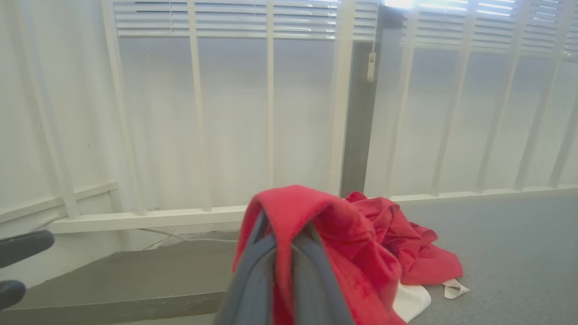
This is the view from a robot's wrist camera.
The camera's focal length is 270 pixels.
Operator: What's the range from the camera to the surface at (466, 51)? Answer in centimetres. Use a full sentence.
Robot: The camera is separated from the surface at (466, 51) by 76 centimetres.
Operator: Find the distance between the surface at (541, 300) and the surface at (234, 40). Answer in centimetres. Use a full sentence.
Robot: The segment joining the surface at (541, 300) and the surface at (234, 40) has a length of 82 centimetres.
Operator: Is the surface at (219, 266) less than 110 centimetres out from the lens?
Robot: Yes.
